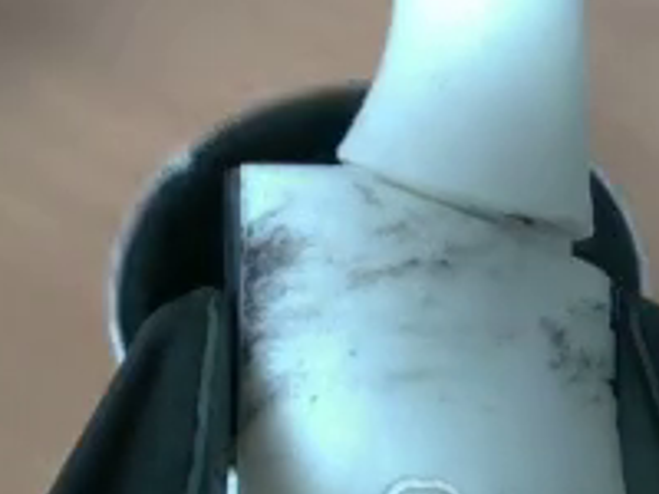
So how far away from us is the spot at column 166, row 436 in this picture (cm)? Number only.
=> 10.2
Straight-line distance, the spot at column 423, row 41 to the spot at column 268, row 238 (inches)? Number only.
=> 1.1
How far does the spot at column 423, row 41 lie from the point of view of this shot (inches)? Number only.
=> 5.0
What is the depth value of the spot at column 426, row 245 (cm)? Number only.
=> 12.1
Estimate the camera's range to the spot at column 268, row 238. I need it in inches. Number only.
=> 4.8
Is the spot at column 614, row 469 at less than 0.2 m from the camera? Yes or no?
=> Yes
